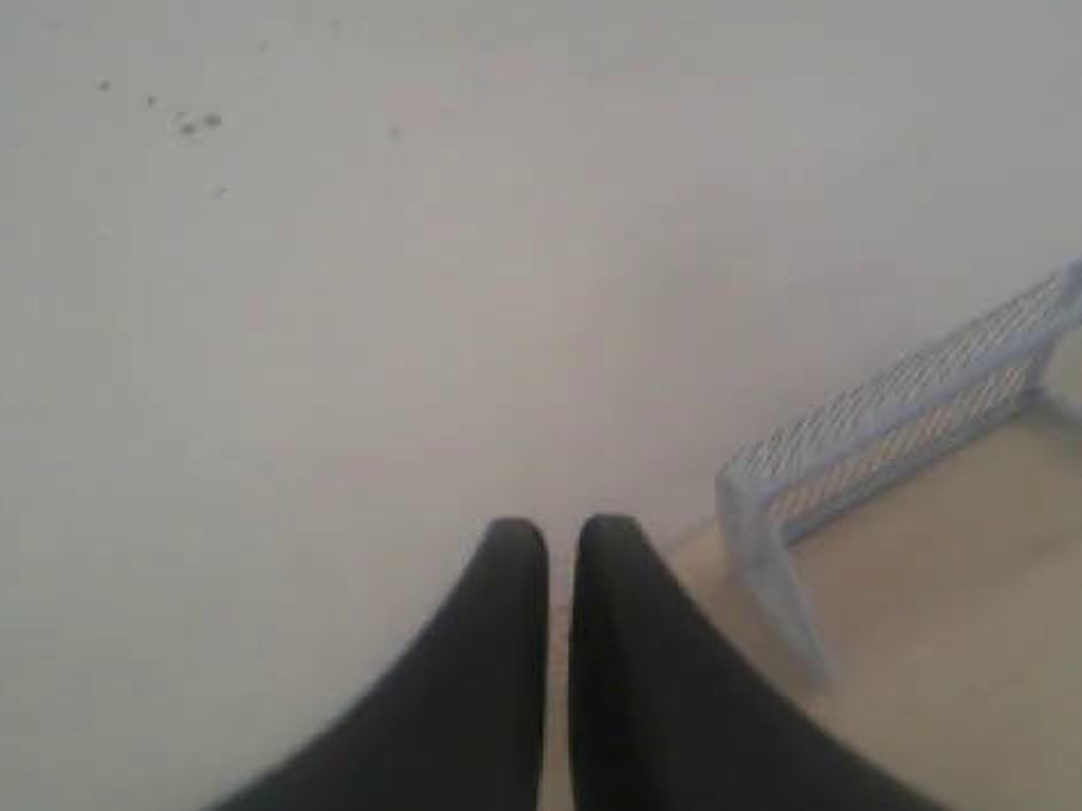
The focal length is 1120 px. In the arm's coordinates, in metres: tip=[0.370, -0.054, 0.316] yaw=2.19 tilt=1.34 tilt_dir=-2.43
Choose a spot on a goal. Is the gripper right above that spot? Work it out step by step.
Goal: at (932, 394)
Where the gripper would land: below the picture
Error right in the picture ≈ 0.075 m
Error up in the picture ≈ 0.294 m
Picture right, in the arm's axes = (cos(yaw), sin(yaw)) = (cos(2.19), sin(2.19)) = (-0.580, 0.814)
Picture up, in the arm's axes = (-sin(yaw), cos(yaw)) = (-0.814, -0.580)
Move = error right × picture right + error up × picture up = 0.075 × (-0.580, 0.814) + 0.294 × (-0.814, -0.580) = (-0.283, -0.109) m
Goal = tip + move = (0.370, -0.054) + (-0.283, -0.109) = (0.087, -0.163) m
Length of the move = √((-0.283)² + (-0.109)²) = 0.303 m
Lined up (within 0.02 m)? 0.303 ≥ 0.02, so no
